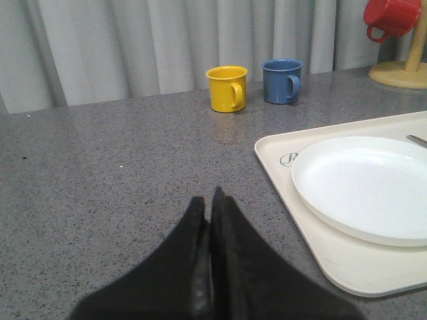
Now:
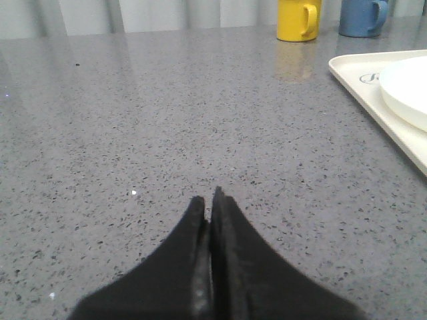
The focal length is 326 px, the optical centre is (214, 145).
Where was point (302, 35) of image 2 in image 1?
[233, 107]
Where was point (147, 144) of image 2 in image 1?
[102, 262]
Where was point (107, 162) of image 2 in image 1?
[67, 290]
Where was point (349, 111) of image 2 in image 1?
[271, 202]
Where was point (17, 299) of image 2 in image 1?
out of view
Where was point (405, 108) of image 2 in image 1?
[310, 206]
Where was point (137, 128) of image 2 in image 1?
[90, 242]
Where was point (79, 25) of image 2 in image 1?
[19, 101]
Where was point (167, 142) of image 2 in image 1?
[119, 257]
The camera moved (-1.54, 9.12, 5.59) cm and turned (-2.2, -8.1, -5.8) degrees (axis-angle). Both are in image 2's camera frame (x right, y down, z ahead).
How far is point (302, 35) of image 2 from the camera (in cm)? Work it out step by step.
Match in image 1: (233, 107)
Lens distortion: small
Without the rotation = (233, 107) rotated by (2.2, 8.1, 5.8) degrees = (285, 98)
Parallax in y = 98 - 35 = 63 px
Pixels from centre = 98 - 145 = -47 px
Depth = (focal length · move down - pixels from centre · move ahead) / parallax = (326 · 9.12 - (-47) · 5.59) / 63 = (2973.12 - (-262.73)) / 63 = 3235.85 / 63 = 51.4 cm
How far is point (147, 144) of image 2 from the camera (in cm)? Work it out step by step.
Match in image 1: (102, 262)
Lens distortion: small
Without the rotation = (102, 262) rotated by (2.2, 8.1, 5.8) degrees = (143, 235)
Parallax in y = 235 - 144 = 91 px
Pixels from centre = 235 - 145 = 90 px
Depth = (focal length · move down - pixels from centre · move ahead) / parallax = (326 · 9.12 - 90 · 5.59) / 91 = (2973.12 - 503.1) / 91 = 2470.02 / 91 = 27.1 cm
